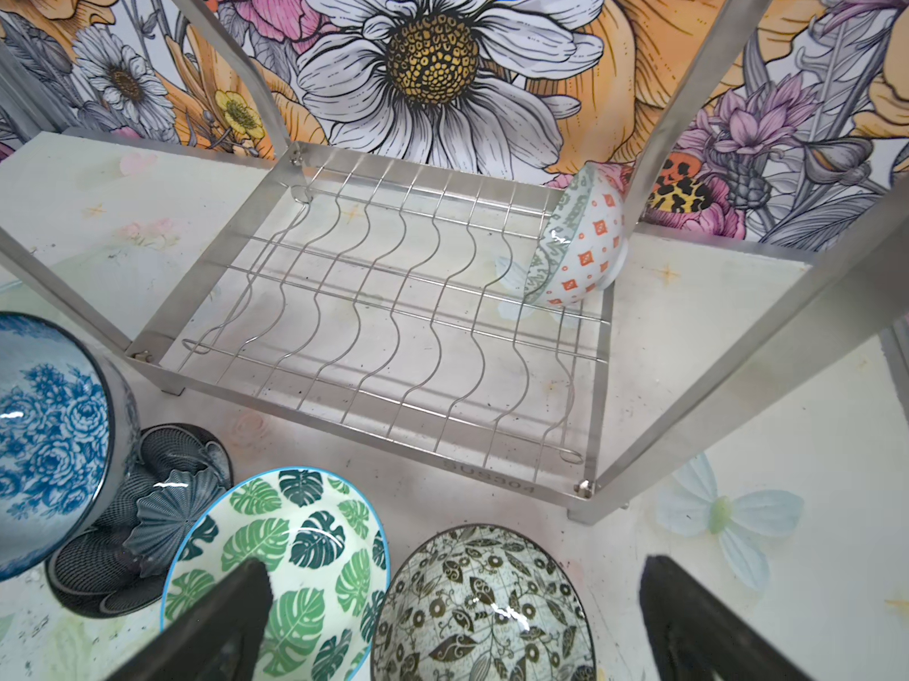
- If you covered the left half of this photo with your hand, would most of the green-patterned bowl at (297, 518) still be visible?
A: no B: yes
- A
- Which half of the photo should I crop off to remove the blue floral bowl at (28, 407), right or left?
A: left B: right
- A
